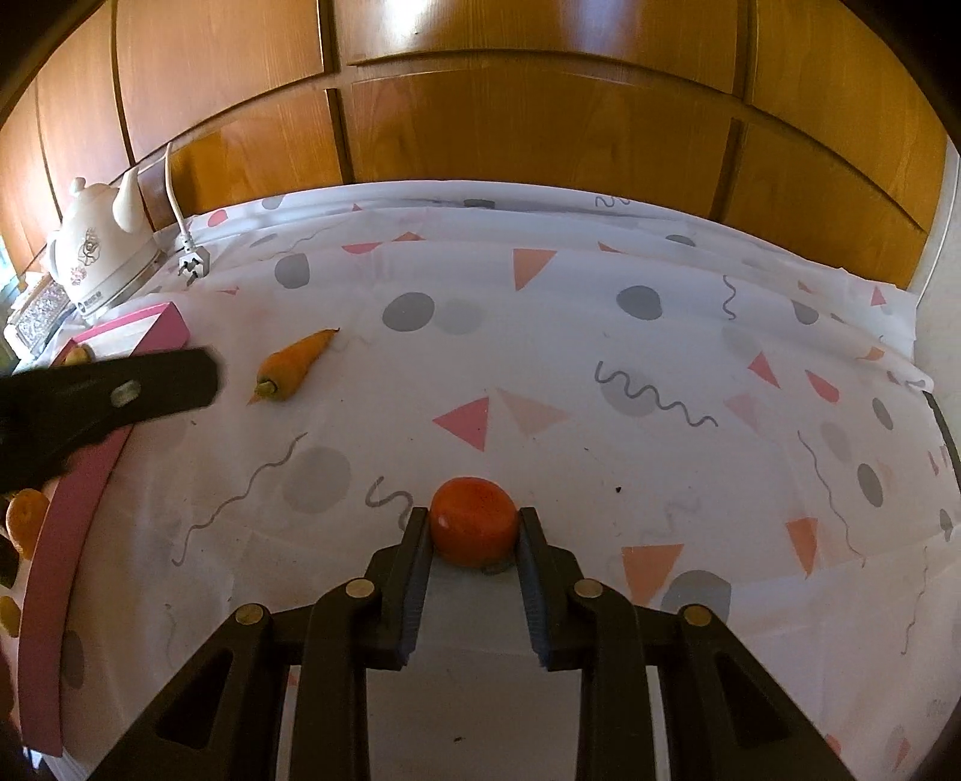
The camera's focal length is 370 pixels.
gripper opening for the red-orange fruit (centimeters): 2.7
sensor-to-red-orange fruit distance (centimeters): 10.6
camera range to the carrot (centimeters): 16.6
